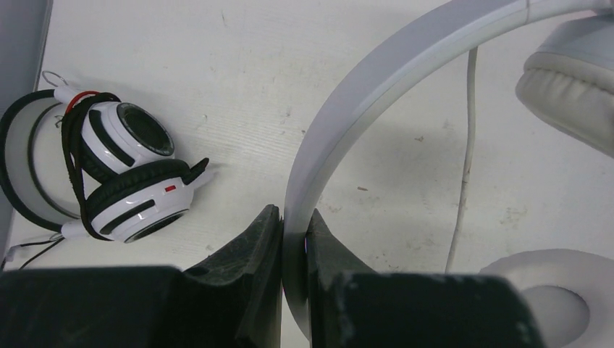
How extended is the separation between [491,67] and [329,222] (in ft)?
0.901

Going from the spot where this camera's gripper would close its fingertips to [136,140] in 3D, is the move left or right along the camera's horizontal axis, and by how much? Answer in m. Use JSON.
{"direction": "left", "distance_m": 0.147}

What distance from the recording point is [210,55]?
36.5 centimetres

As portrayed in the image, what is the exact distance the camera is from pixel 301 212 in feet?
0.341

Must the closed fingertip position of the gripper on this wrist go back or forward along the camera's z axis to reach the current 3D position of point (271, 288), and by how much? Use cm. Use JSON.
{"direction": "back", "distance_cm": 4.9}

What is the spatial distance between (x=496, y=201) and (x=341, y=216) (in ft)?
0.635

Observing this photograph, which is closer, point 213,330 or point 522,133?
point 213,330

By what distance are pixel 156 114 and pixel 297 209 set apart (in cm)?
32.3

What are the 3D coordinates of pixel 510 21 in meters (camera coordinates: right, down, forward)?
(0.053, -0.040, 0.080)

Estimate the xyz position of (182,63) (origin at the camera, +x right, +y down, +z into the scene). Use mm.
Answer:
(-144, -134, 364)

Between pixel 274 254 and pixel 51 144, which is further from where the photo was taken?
pixel 51 144

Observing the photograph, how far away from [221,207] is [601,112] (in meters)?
0.341

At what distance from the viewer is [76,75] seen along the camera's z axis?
1.177 feet

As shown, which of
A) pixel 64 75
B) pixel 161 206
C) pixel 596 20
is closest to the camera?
pixel 596 20

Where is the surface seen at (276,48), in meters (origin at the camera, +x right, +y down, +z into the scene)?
(-0.034, -0.153, 0.369)

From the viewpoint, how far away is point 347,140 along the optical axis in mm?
92

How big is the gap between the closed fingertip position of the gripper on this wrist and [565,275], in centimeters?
13.7

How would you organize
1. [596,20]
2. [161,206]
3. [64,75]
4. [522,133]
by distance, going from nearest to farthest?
[596,20] < [161,206] < [64,75] < [522,133]

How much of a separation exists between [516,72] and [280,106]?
0.293 metres

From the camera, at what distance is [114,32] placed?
360mm

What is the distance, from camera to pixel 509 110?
38.2cm

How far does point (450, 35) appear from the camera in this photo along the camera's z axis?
0.080 m

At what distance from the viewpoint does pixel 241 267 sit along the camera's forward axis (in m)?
0.077

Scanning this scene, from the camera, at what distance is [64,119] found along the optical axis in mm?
276

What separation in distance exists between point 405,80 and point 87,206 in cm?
29.3

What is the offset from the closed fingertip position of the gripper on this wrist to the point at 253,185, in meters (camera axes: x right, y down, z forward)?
(-0.057, -0.008, 0.222)

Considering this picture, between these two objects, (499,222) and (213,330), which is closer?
(213,330)
